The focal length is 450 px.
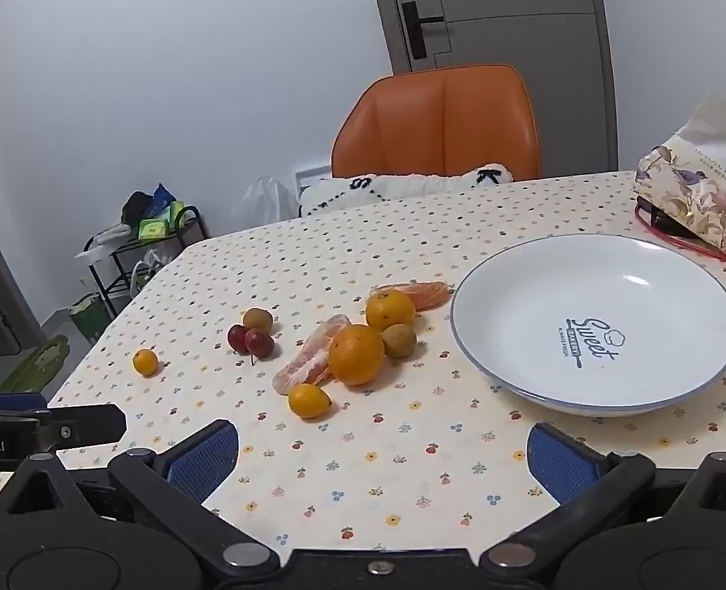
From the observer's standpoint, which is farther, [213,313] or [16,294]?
[16,294]

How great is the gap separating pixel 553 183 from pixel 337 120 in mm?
1363

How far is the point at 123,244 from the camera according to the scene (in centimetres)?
195.5

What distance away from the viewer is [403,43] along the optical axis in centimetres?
156.8

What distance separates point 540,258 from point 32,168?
2664mm

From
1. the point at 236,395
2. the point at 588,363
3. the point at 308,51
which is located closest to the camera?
the point at 588,363

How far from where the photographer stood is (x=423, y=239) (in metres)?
0.51

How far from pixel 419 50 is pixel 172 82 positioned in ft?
3.50

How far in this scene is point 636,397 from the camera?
238 mm

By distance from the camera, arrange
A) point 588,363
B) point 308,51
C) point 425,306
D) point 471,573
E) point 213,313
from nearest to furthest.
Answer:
point 471,573
point 588,363
point 425,306
point 213,313
point 308,51

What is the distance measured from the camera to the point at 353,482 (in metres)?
0.25

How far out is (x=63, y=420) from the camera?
6.49 inches

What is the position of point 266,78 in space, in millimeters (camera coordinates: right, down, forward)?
(-402, -899, 1696)

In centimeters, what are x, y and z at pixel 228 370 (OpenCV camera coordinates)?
(-11.8, 6.5, 38.0)

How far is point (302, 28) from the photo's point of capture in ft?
5.17

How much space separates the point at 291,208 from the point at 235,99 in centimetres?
54.9

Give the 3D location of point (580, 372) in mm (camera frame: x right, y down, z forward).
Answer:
(143, 50, 272)

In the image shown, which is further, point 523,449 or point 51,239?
point 51,239

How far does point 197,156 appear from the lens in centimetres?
189.7

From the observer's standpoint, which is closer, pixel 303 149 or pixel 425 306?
pixel 425 306

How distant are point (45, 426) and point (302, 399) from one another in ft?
0.58

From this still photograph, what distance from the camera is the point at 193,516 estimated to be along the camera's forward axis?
6.4 cm

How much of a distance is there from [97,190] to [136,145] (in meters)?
0.36
